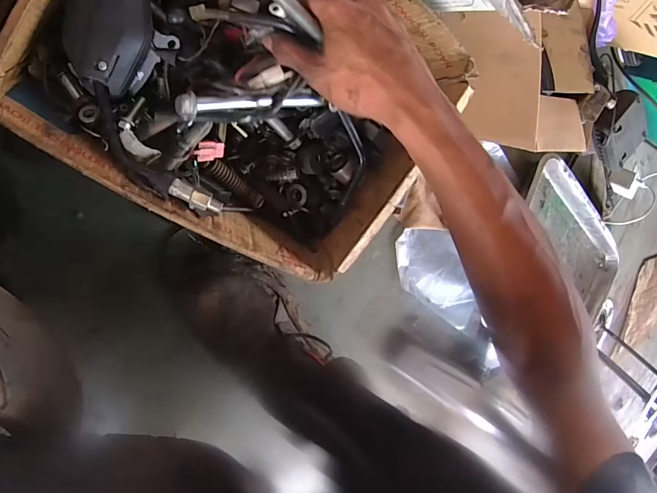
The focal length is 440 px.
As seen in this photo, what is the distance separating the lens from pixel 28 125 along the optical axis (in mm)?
262

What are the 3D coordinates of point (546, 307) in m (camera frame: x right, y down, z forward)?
(0.155, 0.038, 0.275)

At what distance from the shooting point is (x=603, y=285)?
79.0 cm

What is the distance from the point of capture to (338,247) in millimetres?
424

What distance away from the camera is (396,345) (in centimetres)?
67.0

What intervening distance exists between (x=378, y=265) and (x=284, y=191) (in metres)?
0.197

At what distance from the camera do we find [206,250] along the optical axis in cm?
46.7

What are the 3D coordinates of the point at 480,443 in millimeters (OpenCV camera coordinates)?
(337, 394, 805)

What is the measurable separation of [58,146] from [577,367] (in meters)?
0.416

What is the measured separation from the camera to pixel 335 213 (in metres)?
0.445

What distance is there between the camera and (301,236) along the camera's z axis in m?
0.445

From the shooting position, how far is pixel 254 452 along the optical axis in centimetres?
74.8

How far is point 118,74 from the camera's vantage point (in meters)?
0.288

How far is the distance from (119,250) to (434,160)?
0.333m

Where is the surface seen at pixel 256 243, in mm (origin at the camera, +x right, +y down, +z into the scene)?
(-65, -2, 387)
